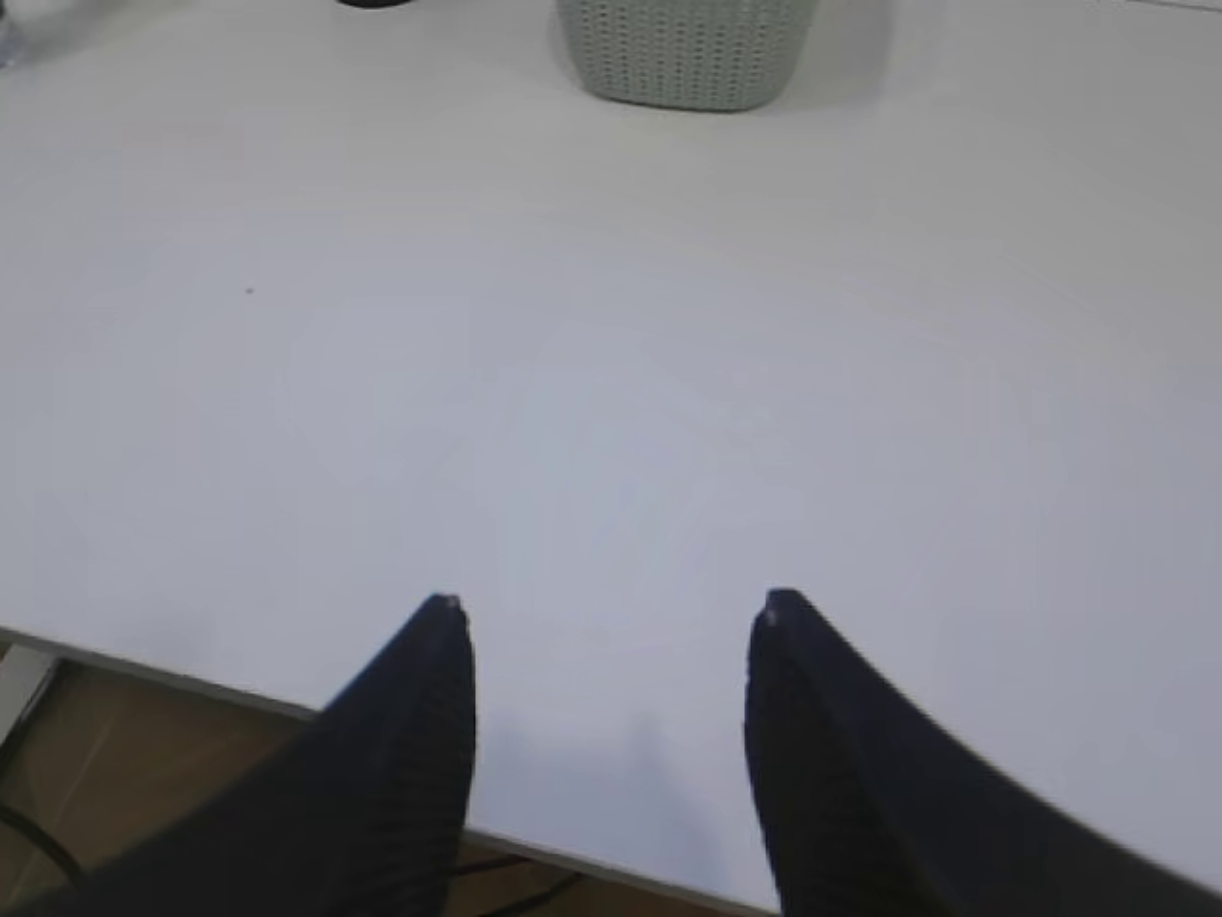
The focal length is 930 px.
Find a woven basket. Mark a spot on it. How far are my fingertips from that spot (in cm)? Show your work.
Where the fingertips would meet: at (605, 618), depth ≈ 12.1 cm
Woven basket: at (707, 56), depth ≈ 51.0 cm
Forward = object depth - fingertip depth = 51.0 - 12.1 = 38.9 cm
Right of the fingertips ≈ 5.2 cm
Down from the fingertips ≈ -22.3 cm
Distance = sqrt(forward^2 + right^2 + down^2) = sqrt(38.9^2 + 5.2^2 + (-22.3)^2) = 45.1 cm
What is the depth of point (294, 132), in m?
0.54
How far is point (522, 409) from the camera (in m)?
0.41
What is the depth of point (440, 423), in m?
0.41
